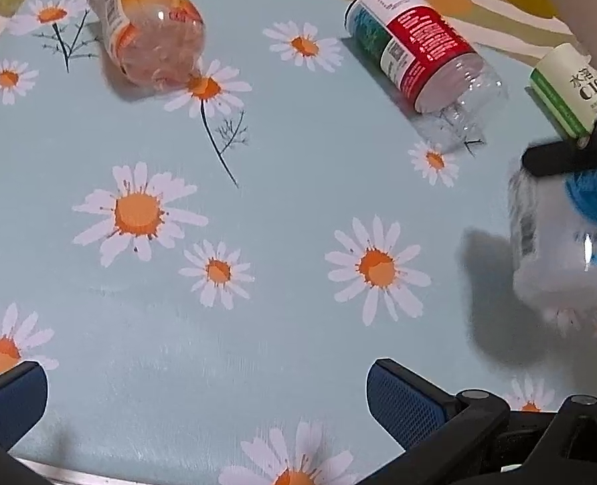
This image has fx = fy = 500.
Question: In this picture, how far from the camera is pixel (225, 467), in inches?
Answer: 8 inches

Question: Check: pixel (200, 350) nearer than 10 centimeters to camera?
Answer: no

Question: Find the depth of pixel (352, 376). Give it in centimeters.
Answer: 24 centimeters

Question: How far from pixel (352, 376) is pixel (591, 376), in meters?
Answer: 0.18 meters

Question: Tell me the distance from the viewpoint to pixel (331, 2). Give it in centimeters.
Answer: 39 centimeters

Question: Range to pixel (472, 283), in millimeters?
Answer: 288 millimeters

